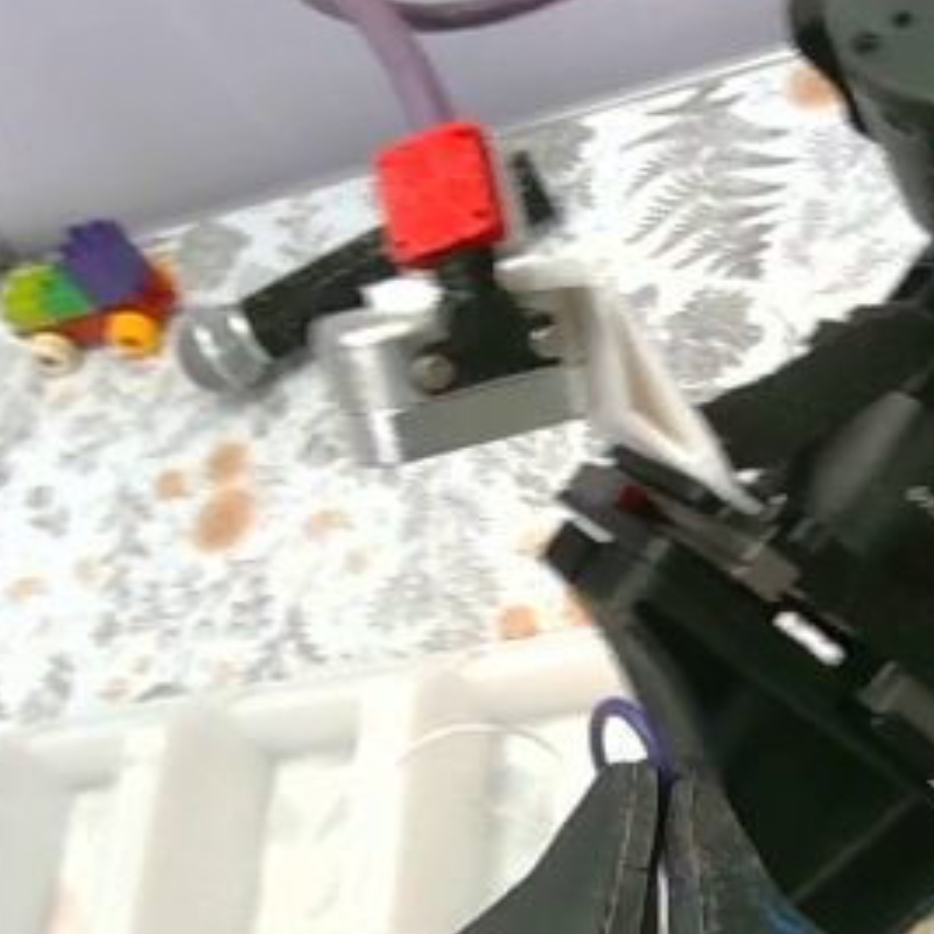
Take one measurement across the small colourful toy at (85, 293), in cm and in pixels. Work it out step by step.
True size ≈ 7.3 cm
Edges: (56, 253), (132, 357)
Apparent size = √((132 - 56)² + (357 - 253)²) = 129 px
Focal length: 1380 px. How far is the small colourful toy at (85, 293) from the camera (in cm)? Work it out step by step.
Depth = focal length · true size / apparent size = 1380 · 7.3 / 129 = 78.1 cm
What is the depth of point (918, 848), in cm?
27.7
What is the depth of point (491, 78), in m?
0.842
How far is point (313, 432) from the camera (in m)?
0.766
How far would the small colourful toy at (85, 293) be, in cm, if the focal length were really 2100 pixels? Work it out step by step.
Depth = focal length · true size / apparent size = 2100 · 7.3 / 129 = 118.8 cm
